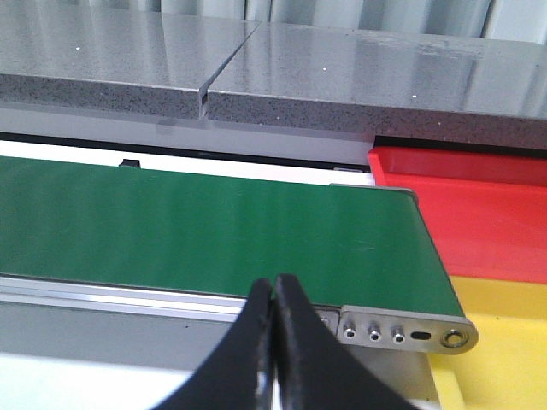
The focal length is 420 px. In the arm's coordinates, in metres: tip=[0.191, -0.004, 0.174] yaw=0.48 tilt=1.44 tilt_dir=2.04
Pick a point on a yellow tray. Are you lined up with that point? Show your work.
Yellow tray: pixel (502, 375)
Where the gripper would land if it went straight down: below the image
Error right in the image ≈ 0.164 m
Error up in the image ≈ 0.115 m
Image right, in the arm's axes = (cos(yaw), sin(yaw)) = (cos(0.48), sin(0.48)) = (0.887, 0.462)
Image up, in the arm's axes = (-sin(yaw), cos(yaw)) = (-0.462, 0.887)
Move = error right * image right + error up * image up = 0.164 * (0.887, 0.462) + 0.115 * (-0.462, 0.887) = (0.092, 0.178) m
Target = tip + move = (0.191, -0.004) + (0.092, 0.178) = (0.283, 0.174) m
Distance to move = sqrt(0.092^2 + 0.178^2) = 0.200 m
Lined up (within 0.02 m)? 0.200 >= 0.02, so no
